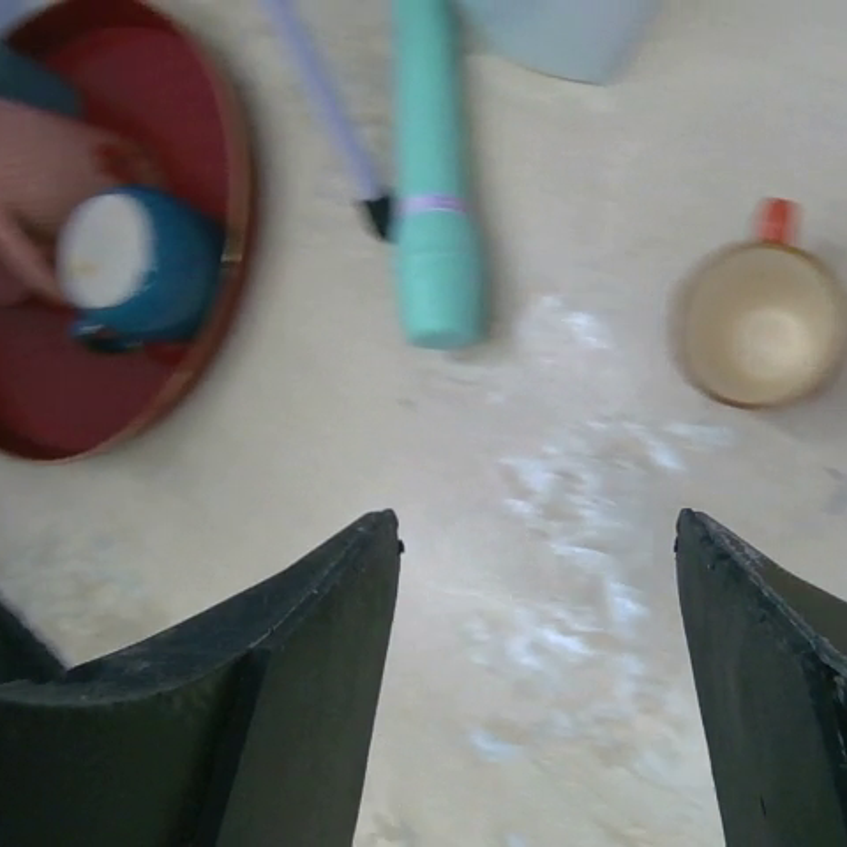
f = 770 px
**After rotating the image 180 degrees, does the blue mug seen at 138,246 appear to the left of the pink mug seen at 9,157? Format: JSON**
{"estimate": "yes"}

**Where would the pink mug seen at 9,157 land, top or bottom, once the image is given a quarter-turn clockwise? Format: JSON**
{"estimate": "top"}

